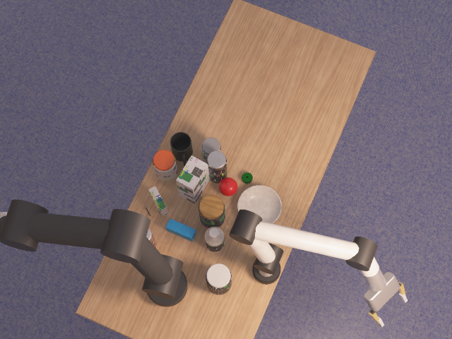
How much distance separates the camera from the jar located at (218, 279)? In m, please. Leave out the unit. Answer: 2.45
The spot at pixel (273, 330) nearer to the lens than the block located at (181, 229)? Return a boolean. Answer: False
What's the 3D distance the block located at (181, 229) to the spot at pixel (258, 203)? In m, please. Leave out the unit. Answer: 0.28
Please determine how far apart the spot at pixel (165, 306) and the box located at (158, 201) are. In m, please. Leave out the unit. Answer: 0.34
What is the depth value of the box located at (158, 201)? In m, please. Leave out the unit. Answer: 2.58
I want to know how far the spot at pixel (175, 215) is from the camera. In m, please. Leave out the unit. Answer: 2.65
